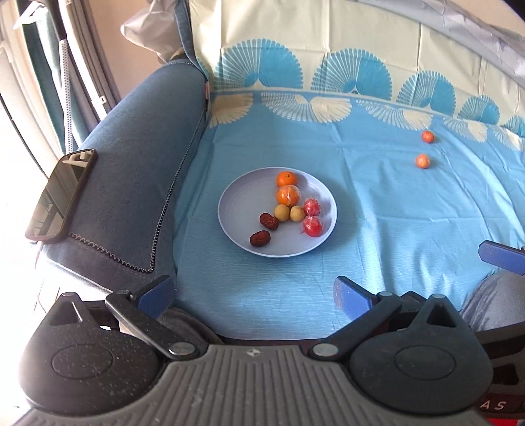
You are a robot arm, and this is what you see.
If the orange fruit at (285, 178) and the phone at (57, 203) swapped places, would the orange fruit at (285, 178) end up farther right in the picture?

no

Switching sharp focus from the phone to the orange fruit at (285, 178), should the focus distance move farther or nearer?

farther

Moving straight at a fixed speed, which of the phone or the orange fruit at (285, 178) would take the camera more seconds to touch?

the orange fruit

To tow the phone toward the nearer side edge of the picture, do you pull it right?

no

